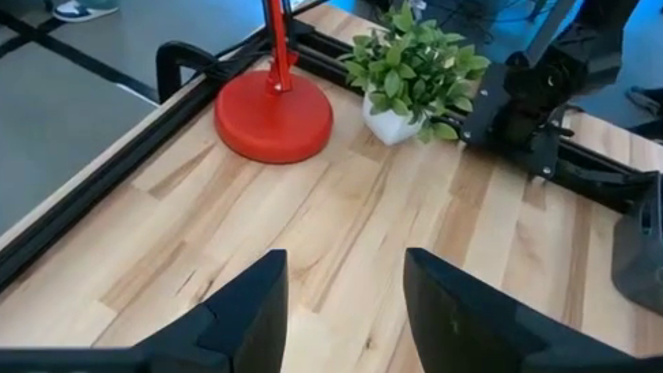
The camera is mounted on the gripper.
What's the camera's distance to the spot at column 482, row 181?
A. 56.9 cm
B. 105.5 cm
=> A. 56.9 cm
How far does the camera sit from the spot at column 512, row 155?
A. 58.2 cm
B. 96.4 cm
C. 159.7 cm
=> A. 58.2 cm
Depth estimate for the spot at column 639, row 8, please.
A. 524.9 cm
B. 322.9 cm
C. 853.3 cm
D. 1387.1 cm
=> B. 322.9 cm
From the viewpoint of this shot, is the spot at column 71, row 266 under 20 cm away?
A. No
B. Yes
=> A. No
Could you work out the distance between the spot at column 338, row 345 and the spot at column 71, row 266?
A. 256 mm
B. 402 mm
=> A. 256 mm
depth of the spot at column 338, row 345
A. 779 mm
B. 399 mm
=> B. 399 mm
